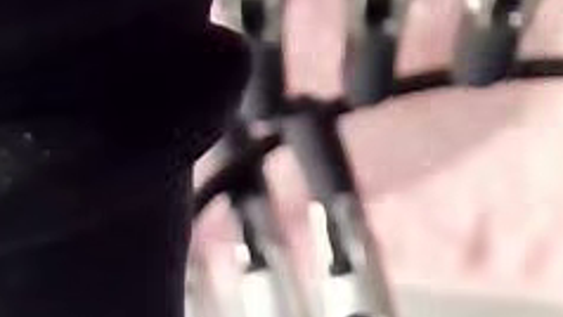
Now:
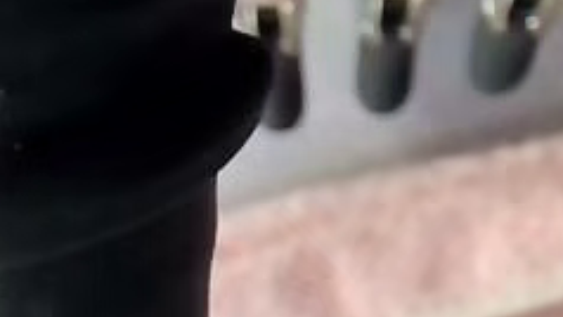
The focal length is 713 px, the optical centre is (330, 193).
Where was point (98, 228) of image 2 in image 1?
on the gripper
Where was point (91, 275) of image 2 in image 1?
on the gripper
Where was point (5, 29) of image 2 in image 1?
on the gripper
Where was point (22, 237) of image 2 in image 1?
on the gripper
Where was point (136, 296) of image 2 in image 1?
on the gripper
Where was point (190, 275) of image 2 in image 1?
on the gripper
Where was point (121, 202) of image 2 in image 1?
on the gripper
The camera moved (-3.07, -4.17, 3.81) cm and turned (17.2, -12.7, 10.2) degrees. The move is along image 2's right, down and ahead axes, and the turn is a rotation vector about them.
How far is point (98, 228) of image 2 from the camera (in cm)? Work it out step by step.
Same point in image 1: it moves with the camera, so can't triangulate
Estimated depth ≈ 6.0 cm
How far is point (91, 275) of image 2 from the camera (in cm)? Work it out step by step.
Same point in image 1: it moves with the camera, so can't triangulate
Estimated depth ≈ 6.4 cm
